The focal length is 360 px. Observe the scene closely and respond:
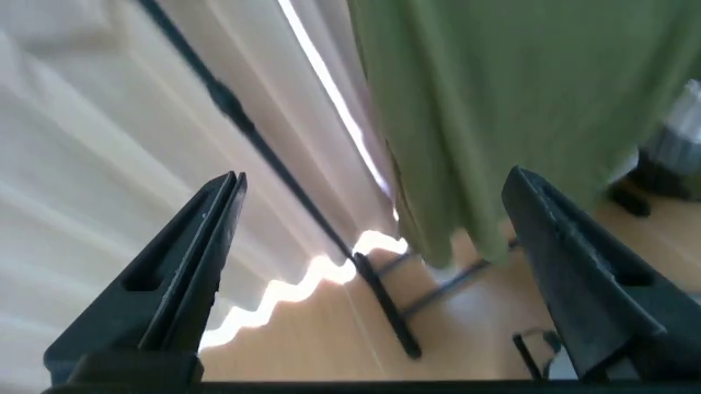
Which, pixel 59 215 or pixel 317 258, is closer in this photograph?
pixel 59 215

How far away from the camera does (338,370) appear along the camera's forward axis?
3.575 ft

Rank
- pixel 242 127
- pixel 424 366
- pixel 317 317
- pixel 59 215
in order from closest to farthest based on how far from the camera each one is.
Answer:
1. pixel 242 127
2. pixel 59 215
3. pixel 424 366
4. pixel 317 317

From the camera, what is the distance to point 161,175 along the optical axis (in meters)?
0.79

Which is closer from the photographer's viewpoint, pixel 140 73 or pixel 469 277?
pixel 140 73

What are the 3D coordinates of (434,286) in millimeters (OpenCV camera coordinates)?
(277, 274, 1112)

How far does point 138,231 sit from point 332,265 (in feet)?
2.09

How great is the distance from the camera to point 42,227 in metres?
0.77

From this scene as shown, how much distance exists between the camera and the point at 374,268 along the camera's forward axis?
122.0cm

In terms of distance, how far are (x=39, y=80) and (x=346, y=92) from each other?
0.56 m

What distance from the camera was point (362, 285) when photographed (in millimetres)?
1219

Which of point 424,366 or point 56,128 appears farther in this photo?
point 424,366

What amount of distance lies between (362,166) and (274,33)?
0.44 meters

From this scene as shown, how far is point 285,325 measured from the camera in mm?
1249

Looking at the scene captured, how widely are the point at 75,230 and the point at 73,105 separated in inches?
12.76

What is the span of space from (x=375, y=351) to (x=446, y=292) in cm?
28.0

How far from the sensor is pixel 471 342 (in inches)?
38.65

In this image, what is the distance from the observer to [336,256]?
125.6cm

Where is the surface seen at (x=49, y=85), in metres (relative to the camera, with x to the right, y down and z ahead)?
(-0.495, -0.189, 0.594)

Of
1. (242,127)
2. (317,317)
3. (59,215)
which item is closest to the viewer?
(242,127)

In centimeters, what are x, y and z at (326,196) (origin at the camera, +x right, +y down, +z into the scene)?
(-5.7, -0.6, 109.8)

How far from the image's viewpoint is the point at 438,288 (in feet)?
3.62

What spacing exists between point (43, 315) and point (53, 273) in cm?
17.3
